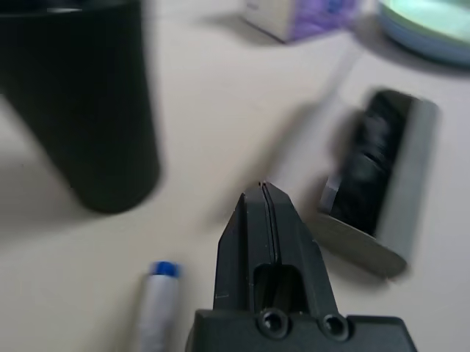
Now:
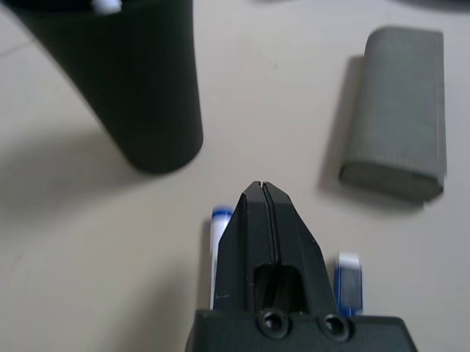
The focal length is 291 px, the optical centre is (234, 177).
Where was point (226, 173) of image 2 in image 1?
[180, 220]
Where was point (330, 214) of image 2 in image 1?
hidden
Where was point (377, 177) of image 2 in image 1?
[340, 243]
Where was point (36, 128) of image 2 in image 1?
out of view
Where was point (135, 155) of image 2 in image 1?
[78, 190]
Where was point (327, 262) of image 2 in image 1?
hidden
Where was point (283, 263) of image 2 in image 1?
on the gripper
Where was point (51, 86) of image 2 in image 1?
hidden
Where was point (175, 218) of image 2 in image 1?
[112, 265]
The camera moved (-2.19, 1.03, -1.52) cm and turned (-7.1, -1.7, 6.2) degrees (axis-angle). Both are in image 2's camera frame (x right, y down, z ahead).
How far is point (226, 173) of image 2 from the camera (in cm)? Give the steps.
Match in image 1: (180, 220)
Lens distortion: small
Corrected for the turn = (180, 220) rotated by (7.1, 1.7, -6.2) degrees = (192, 189)
Disparity in x = 192 − 226 = -34 px
Pixels from centre = 192 − 234 = -42 px
Depth = (focal length × move right − pixels from centre × move ahead) ÷ disparity = (291 × (-2.19) − (-42) × (-1.52)) ÷ (-34) = (-637.29 − 63.84) ÷ (-34) = -701.13 ÷ (-34) = 20.6 cm
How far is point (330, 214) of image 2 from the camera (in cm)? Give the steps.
Match in image 1: hidden, so can't triangulate
Depth ≈ 18.5 cm
